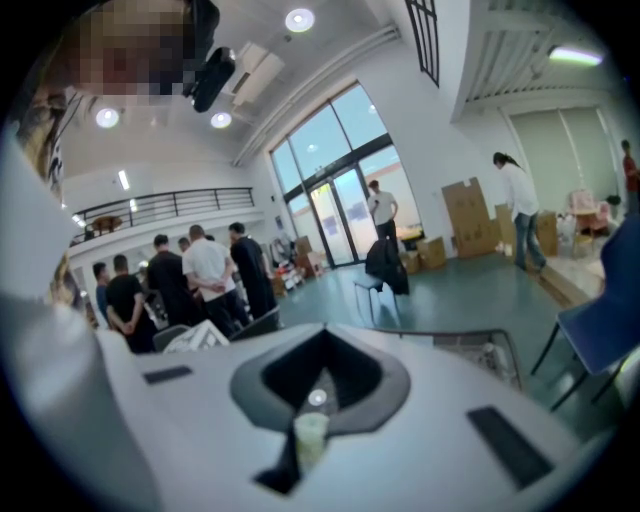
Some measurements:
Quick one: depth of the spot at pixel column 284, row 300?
296.7 centimetres

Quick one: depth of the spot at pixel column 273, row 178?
431.8 centimetres

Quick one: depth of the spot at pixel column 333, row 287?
287.0 centimetres

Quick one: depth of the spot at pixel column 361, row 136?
285.0 centimetres

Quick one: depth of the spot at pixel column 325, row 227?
401.0 centimetres

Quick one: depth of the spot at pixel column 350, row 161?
311.9 centimetres

